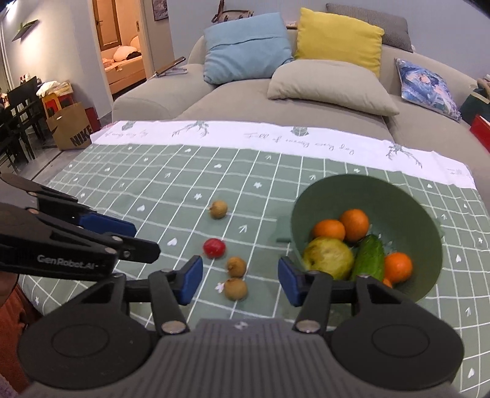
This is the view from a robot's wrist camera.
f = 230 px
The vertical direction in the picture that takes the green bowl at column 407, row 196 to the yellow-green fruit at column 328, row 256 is down.
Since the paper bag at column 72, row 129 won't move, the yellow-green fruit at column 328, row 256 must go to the left in the image to meet it.
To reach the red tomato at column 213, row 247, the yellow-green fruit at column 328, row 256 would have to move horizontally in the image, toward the left.
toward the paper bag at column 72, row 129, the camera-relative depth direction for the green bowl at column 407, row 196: farther
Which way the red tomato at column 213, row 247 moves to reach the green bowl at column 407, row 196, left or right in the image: right.
